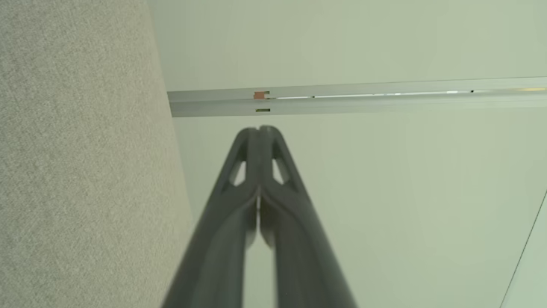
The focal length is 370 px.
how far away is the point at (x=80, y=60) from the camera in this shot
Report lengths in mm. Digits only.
252
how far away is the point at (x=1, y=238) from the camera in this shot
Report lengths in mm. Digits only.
187
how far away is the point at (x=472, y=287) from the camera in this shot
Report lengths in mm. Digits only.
1148
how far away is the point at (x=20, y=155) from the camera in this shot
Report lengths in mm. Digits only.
197
